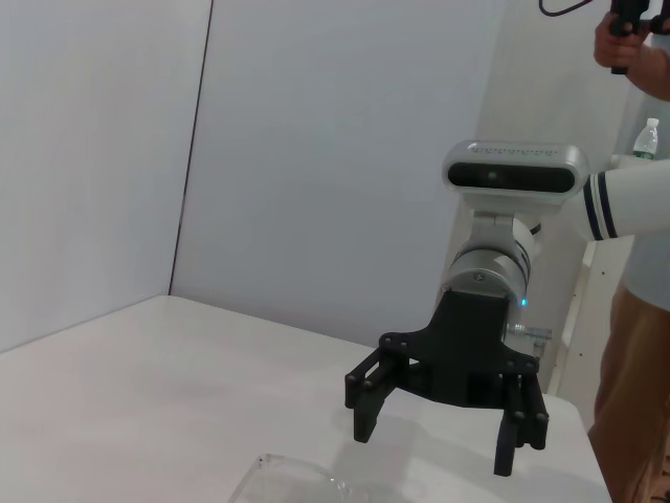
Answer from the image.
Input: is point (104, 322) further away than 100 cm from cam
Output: No
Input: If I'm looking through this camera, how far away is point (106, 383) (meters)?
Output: Approx. 0.618 m
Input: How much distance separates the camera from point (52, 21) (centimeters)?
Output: Approx. 56.8 cm
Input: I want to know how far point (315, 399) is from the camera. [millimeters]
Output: Approx. 659 mm
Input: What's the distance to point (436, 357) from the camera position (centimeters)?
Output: Approx. 37.7 cm
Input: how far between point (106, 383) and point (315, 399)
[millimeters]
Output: Approx. 206 mm
